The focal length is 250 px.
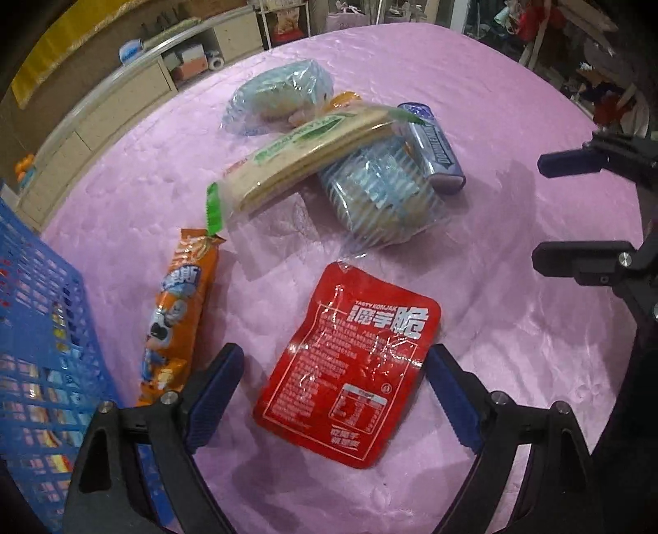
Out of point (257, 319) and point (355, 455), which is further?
point (257, 319)

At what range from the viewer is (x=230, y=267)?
0.137 meters

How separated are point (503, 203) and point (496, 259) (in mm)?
50

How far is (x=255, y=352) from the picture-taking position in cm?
12.0

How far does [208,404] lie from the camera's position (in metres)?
0.074

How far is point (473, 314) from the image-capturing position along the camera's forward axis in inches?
4.78

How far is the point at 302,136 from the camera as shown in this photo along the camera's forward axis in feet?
0.416

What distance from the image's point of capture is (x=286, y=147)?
12.6 cm

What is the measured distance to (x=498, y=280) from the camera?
0.417ft

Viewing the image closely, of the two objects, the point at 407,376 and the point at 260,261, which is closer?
the point at 407,376

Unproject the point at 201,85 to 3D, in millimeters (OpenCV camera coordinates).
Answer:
(-176, -255, 231)

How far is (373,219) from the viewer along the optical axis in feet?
0.386

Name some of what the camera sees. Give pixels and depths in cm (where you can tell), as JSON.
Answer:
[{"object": "blue basket", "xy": [37, 329]}, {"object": "blue-striped bag", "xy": [378, 197], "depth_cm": 12.0}, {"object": "purple roll", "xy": [436, 144], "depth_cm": 14.0}, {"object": "orange snack stick", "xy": [177, 316], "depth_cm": 10.1}, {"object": "pink tablecloth", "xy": [514, 349], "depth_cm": 11.2}, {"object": "cracker pack", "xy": [304, 152], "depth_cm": 12.1}]

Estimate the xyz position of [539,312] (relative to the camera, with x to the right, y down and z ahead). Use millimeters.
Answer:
(131, 24, 118)

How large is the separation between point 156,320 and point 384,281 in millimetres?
118

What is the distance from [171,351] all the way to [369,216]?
0.377 ft
